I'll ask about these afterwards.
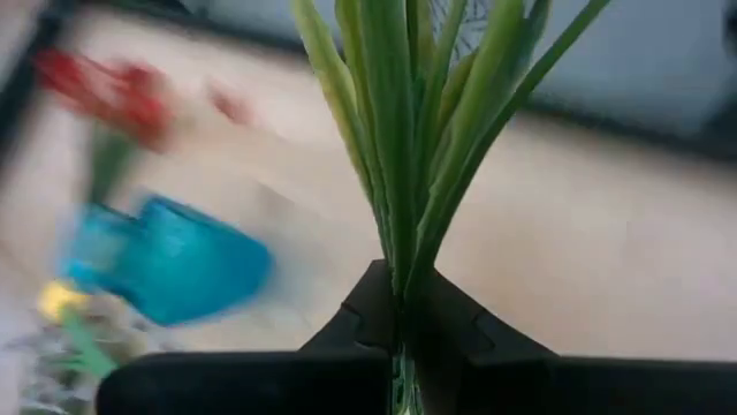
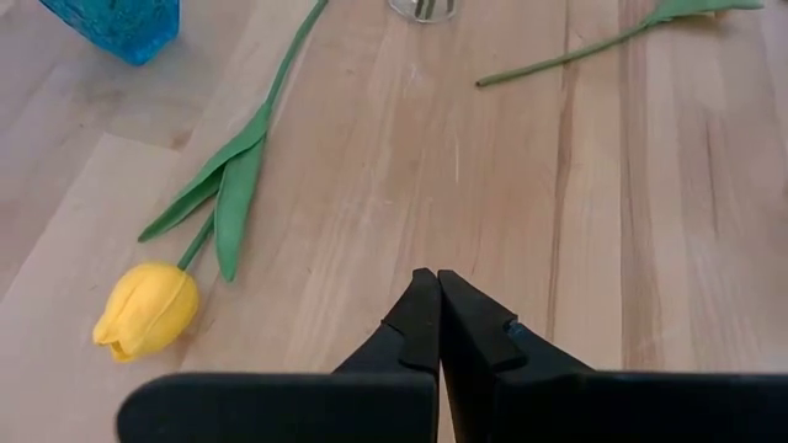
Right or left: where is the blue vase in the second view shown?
left
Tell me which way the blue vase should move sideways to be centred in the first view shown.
right
